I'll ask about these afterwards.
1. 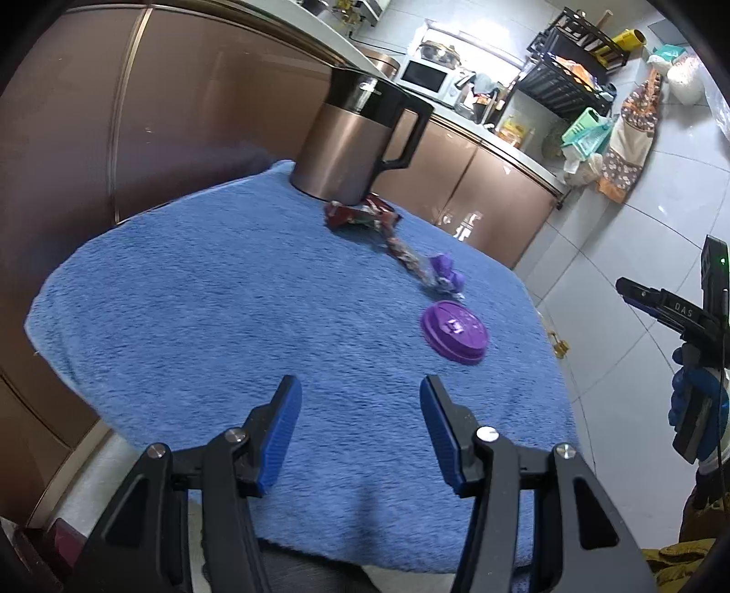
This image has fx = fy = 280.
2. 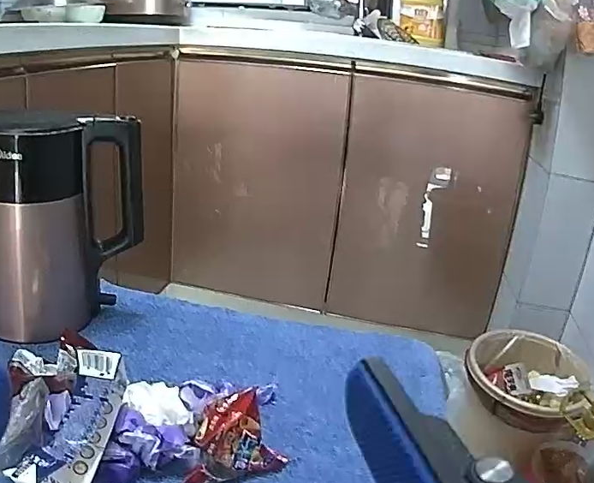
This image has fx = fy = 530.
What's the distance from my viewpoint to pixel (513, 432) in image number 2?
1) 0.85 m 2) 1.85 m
1
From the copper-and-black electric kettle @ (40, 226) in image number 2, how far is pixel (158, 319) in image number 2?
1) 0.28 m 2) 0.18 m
2
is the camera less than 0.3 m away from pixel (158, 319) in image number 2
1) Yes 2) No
2
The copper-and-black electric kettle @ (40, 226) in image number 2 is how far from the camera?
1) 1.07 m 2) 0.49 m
2
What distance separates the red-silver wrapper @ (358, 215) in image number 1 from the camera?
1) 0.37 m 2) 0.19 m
1
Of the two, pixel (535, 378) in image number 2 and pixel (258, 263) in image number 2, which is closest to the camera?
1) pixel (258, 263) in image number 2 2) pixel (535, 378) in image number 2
2
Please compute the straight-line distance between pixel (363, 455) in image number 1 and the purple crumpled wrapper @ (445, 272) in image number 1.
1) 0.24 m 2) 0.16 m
1
